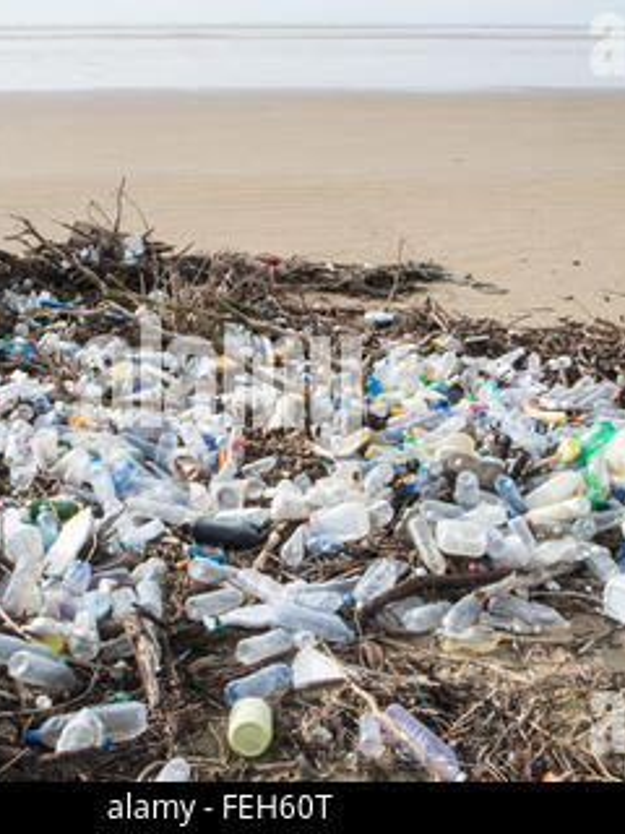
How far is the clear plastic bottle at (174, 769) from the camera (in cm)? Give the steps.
Opposite edges: (153, 777), (192, 776)
True size ≈ 8.9 cm
Apparent size = sqrt((192 - 153)^2 + (777 - 776)^2) = 39 px
Focal length ≈ 850 px
Distance from the camera = focal length * true size / apparent size = 850 * 8.9 / 39 = 194.0 cm
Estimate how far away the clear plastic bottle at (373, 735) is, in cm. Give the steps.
Opposite edges: (371, 712), (371, 758)
True size ≈ 10.9 cm
Apparent size = 758 - 712 = 46 px
Distance from the camera = focal length * true size / apparent size = 850 * 10.9 / 46 = 201.4 cm
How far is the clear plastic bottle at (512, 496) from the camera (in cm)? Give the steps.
Opposite edges: (498, 474), (521, 514)
True size ≈ 15.7 cm
Apparent size = sqrt((521 - 498)^2 + (514 - 474)^2) = 46 px
Distance from the camera = focal length * true size / apparent size = 850 * 15.7 / 46 = 290.1 cm
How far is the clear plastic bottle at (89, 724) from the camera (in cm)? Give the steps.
Opposite edges: (30, 740), (148, 716)
True size ≈ 29.5 cm
Apparent size = sqrt((148 - 30)^2 + (740 - 716)^2) = 120 px
Distance from the camera = focal length * true size / apparent size = 850 * 29.5 / 120 = 209.0 cm
